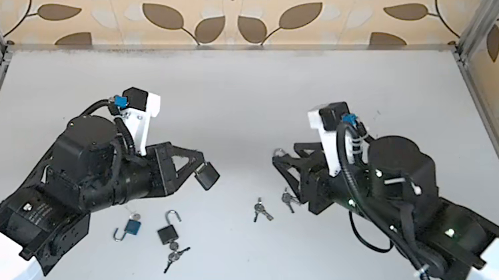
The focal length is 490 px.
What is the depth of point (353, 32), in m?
1.239
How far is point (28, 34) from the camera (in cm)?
124.3
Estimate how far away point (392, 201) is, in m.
0.571
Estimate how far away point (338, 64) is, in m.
1.241
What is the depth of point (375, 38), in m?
1.245
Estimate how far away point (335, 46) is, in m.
1.256
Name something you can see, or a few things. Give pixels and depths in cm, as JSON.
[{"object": "large padlock key bunch", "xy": [174, 253], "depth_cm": 89.2}, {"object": "large black padlock", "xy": [166, 235], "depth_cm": 91.6}, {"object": "blue padlock", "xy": [132, 227], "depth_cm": 92.9}]
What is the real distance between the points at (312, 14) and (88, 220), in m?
0.828
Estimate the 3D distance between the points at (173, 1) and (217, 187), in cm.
59.4
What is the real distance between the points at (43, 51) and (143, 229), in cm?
55.2
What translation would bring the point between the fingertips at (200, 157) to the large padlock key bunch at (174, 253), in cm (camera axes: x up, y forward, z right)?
-19.8, 18.6, -4.8
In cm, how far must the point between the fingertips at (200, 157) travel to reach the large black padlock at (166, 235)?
27.8
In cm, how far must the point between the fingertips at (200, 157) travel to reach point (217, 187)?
4.9
